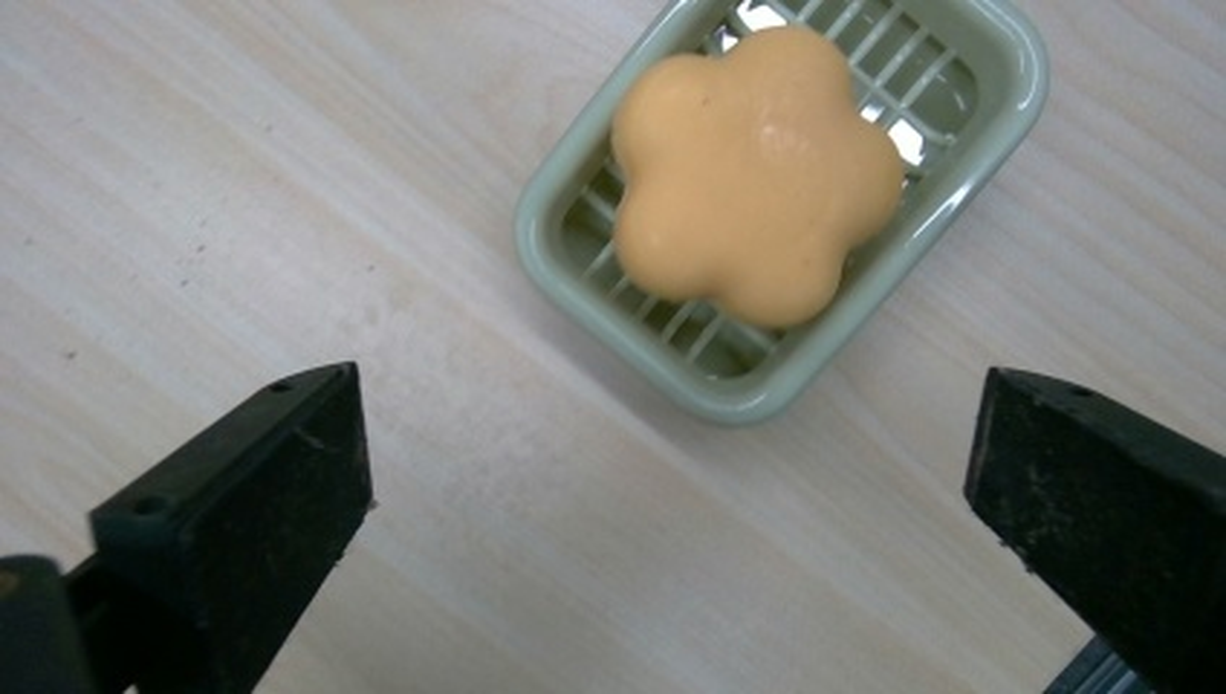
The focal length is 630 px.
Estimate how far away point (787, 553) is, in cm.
19.0
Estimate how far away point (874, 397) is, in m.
0.185
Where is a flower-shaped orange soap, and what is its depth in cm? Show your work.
Pixel: (764, 174)
Edges: (626, 176), (900, 176)
Apparent size = 900 - 626 = 274 px
Real size ≈ 6.2 cm
Depth = focal length * real size / apparent size = 630 * 6.2 / 274 = 14.3 cm
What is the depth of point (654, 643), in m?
0.196
